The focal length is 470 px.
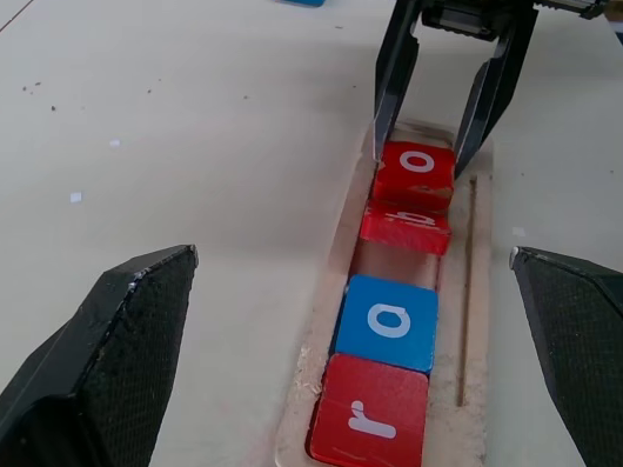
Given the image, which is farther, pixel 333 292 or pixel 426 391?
pixel 333 292

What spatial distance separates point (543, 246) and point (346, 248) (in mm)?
80

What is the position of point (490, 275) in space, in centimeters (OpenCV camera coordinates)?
(6.5, 1.6, 16.9)

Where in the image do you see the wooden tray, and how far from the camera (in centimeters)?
[473, 298], 16.1 centimeters

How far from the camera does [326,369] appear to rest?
0.14m

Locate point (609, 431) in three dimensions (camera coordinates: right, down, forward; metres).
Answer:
(0.046, 0.030, 0.070)

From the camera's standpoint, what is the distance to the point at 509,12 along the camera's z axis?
183 mm

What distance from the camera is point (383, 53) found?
0.19 m

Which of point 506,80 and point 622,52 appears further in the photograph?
point 622,52

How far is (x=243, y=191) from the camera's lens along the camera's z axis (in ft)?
0.64

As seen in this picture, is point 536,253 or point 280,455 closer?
point 536,253

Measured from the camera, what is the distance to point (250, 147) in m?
0.21

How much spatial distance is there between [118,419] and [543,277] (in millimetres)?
80

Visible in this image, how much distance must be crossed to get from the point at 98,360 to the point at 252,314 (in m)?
0.10

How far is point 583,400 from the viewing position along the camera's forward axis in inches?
3.01

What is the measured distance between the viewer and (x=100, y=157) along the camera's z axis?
205 mm

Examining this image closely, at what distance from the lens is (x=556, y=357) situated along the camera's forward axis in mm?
85

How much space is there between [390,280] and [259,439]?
7.2cm
